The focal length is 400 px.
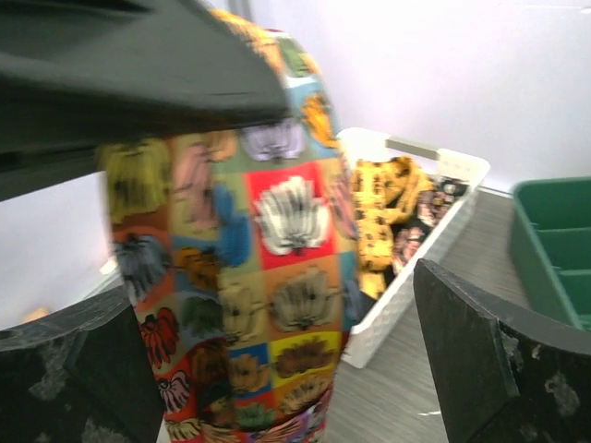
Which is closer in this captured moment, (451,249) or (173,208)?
(173,208)

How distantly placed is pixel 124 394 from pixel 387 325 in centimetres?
32.6

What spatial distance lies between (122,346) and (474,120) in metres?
0.553

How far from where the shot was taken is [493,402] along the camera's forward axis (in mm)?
85

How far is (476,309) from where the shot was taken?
0.307 feet

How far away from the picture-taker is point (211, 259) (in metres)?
0.083

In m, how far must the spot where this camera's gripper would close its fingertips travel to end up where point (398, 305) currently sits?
0.269

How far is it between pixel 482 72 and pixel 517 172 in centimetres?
14.7

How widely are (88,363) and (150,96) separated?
0.178ft

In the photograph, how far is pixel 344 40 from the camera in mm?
590

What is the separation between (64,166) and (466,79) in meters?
0.540

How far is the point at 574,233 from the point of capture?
398 mm

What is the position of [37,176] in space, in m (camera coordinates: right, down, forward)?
(-0.048, -0.008, 0.076)

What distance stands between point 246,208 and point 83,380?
0.047 m

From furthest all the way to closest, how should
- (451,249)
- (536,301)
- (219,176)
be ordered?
(451,249) > (536,301) > (219,176)

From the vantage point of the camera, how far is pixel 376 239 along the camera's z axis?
1.360ft

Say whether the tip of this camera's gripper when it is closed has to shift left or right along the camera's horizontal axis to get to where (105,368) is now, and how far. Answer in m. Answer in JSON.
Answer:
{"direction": "left", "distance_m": 0.044}

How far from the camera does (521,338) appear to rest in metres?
0.075

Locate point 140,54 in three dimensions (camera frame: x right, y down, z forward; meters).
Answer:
(-0.027, -0.029, 0.071)

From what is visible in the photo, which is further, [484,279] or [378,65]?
[378,65]

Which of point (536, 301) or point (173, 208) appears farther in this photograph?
point (536, 301)

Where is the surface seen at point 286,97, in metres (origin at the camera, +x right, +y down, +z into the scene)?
(-0.002, -0.030, 0.096)

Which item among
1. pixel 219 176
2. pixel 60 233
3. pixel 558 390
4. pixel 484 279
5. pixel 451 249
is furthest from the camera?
pixel 60 233

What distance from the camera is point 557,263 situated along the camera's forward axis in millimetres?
425

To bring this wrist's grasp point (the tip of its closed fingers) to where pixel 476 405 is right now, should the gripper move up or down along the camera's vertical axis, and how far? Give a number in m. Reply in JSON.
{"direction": "down", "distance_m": 0.027}

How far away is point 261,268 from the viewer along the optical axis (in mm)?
86

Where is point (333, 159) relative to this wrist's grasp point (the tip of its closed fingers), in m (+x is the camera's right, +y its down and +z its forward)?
(0.007, -0.032, -0.053)
